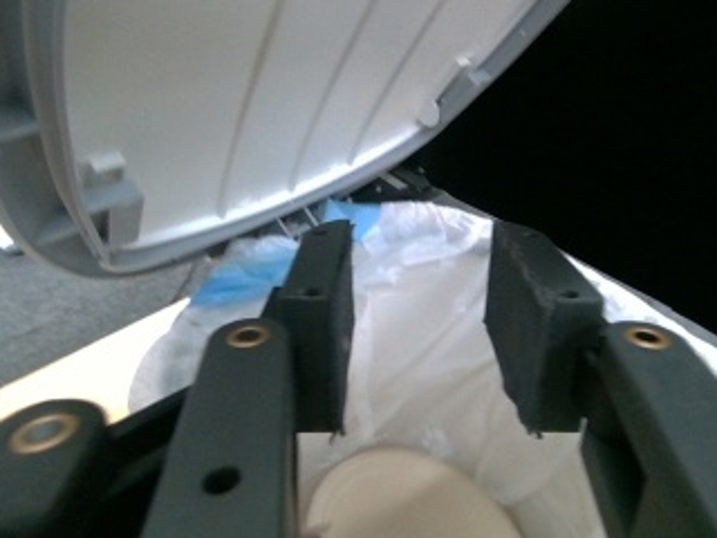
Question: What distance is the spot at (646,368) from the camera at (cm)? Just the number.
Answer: 6.3

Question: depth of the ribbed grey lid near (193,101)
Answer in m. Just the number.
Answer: 0.119

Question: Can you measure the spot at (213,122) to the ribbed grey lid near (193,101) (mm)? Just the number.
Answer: 12

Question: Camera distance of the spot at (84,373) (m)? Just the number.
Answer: 0.437

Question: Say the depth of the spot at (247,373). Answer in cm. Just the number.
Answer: 6.9

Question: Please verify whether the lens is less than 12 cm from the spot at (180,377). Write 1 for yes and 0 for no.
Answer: 0

